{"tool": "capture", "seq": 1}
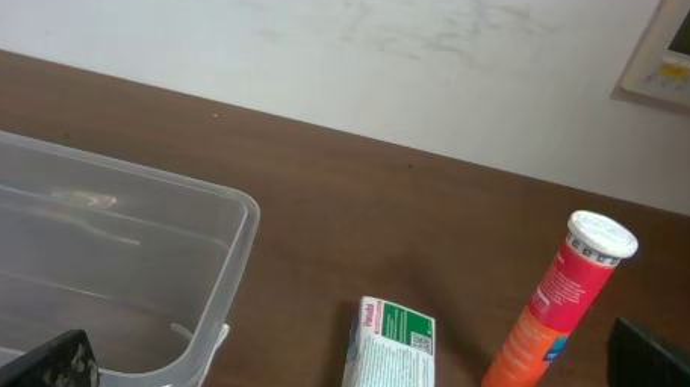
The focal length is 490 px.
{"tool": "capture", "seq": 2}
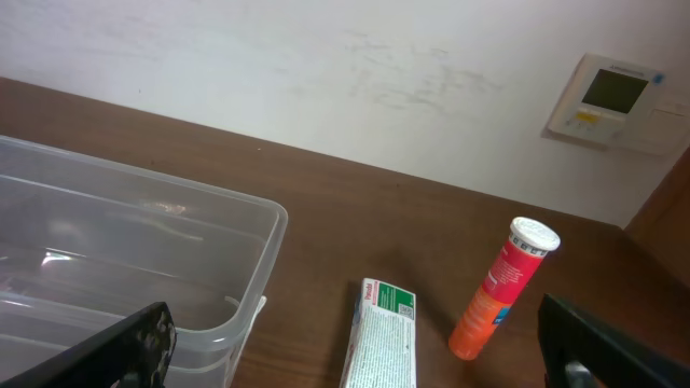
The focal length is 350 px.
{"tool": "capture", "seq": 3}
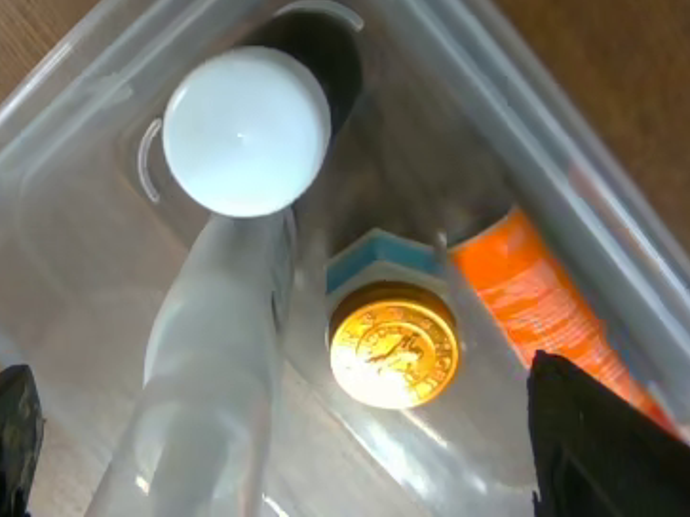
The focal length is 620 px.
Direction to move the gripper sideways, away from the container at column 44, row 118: right.
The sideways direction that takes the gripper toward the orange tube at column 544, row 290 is right.
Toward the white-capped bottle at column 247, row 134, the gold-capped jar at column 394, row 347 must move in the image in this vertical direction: up.
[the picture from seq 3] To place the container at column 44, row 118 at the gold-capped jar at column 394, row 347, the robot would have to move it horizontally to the right in the image.
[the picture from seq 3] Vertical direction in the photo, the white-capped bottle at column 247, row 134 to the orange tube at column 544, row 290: down.
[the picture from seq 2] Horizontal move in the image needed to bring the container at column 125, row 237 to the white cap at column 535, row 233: right.
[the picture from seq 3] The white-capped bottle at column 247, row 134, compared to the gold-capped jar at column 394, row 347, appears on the left side in the image.
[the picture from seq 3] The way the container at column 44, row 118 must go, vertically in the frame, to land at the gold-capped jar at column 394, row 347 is down.
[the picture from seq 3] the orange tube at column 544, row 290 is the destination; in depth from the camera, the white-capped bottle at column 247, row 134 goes farther
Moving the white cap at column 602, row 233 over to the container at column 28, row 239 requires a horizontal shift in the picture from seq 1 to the left.
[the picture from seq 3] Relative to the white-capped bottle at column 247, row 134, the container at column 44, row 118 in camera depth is farther.
